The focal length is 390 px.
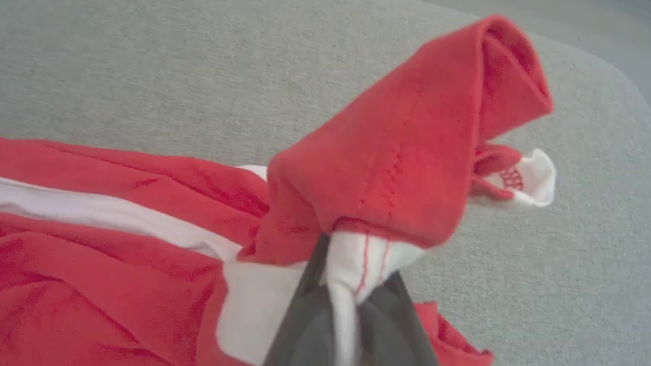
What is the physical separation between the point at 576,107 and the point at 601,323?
7.01 inches

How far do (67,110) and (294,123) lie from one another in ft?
0.431

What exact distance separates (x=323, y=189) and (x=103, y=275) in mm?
135

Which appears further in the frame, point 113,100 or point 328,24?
point 328,24

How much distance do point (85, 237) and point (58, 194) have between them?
0.027 meters

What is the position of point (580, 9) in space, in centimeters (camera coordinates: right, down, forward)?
(64.0, -43.7, 95.5)

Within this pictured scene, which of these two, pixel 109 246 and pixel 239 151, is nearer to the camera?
pixel 109 246

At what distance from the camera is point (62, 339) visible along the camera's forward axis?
0.163 meters

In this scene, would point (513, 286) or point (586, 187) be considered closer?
point (513, 286)

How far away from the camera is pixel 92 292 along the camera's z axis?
6.58 inches

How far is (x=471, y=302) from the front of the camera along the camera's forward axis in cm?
22.3

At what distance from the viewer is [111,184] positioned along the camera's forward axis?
0.628 feet

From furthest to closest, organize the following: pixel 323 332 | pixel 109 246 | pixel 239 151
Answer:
pixel 239 151 → pixel 109 246 → pixel 323 332

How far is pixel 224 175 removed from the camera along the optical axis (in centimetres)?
21.1

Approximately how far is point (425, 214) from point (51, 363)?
0.571 feet

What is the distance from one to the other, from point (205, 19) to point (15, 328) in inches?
8.50

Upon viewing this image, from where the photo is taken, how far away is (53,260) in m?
0.168

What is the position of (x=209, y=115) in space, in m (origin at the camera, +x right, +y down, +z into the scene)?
(-0.071, -0.041, 0.240)

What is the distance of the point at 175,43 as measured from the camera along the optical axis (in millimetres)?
261

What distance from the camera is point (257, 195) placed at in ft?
0.687

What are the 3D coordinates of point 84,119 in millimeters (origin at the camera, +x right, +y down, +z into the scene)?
(-138, -36, 224)

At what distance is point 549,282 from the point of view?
0.240 m

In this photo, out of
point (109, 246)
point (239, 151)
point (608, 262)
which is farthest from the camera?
point (608, 262)
